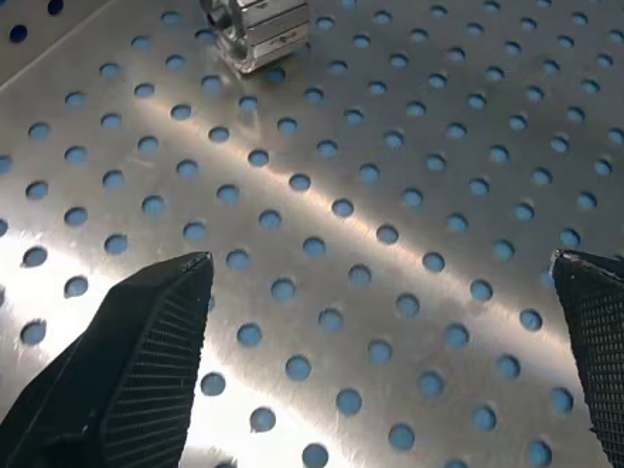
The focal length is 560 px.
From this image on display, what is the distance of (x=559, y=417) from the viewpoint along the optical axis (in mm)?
155

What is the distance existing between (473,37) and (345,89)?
0.06 meters

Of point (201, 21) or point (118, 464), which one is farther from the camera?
point (201, 21)

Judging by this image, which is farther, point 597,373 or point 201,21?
point 201,21

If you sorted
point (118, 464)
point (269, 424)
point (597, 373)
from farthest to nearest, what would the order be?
1. point (269, 424)
2. point (597, 373)
3. point (118, 464)

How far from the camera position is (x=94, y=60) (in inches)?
7.72

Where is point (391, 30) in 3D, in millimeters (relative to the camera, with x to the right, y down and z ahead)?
(31, -80, 216)

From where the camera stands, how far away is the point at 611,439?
0.08 m

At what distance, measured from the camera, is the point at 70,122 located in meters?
0.18

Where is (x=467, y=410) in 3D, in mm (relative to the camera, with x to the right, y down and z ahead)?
(42, 48, 154)

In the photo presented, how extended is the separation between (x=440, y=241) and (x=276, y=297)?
5.5 centimetres

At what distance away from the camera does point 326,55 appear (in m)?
0.21

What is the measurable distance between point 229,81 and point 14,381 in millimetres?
116

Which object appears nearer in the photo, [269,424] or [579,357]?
[579,357]

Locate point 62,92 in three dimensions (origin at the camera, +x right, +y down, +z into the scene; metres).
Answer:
(-0.085, -0.048, 0.189)

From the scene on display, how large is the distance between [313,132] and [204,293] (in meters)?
0.10

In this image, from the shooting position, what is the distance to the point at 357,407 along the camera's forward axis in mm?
152

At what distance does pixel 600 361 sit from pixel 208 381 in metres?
0.10

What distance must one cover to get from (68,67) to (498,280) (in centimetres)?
16.2

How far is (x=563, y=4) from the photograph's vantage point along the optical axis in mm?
233

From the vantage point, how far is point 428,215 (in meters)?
0.18

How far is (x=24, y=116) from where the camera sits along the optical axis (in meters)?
0.18

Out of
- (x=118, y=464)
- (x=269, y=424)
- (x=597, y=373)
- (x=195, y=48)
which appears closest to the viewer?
(x=118, y=464)
